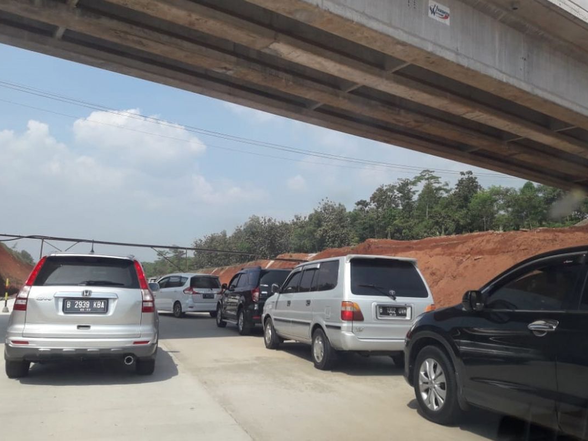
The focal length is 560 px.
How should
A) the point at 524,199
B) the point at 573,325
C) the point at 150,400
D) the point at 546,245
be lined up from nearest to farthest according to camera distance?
the point at 573,325 → the point at 150,400 → the point at 546,245 → the point at 524,199

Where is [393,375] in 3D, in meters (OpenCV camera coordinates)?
(1.62, 2.54, 9.10)

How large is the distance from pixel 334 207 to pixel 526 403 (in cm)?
4763

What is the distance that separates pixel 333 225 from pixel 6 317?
110 ft

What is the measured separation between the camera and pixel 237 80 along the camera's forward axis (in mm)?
12229

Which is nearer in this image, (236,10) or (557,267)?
(557,267)

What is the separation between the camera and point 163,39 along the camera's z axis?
9.89 metres

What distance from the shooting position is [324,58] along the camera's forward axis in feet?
33.0

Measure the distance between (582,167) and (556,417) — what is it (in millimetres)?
16382

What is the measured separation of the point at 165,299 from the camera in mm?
21783

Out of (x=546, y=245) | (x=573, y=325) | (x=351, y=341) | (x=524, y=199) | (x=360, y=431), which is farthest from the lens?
(x=524, y=199)

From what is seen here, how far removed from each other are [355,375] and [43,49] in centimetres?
825

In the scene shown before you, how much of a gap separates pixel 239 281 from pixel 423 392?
9.69m

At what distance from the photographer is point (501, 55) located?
1102cm

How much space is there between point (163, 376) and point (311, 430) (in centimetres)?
349

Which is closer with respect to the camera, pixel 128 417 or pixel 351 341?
pixel 128 417

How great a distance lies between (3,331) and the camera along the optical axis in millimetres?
14751

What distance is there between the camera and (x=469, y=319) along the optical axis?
229 inches

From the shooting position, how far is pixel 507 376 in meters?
5.16

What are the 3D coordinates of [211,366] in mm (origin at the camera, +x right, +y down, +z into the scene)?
(-1379, 2461, 9427)

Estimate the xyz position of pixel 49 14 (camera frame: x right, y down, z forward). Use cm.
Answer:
(-391, -330, 904)

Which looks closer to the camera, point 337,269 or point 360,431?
point 360,431

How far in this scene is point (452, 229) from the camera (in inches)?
1553
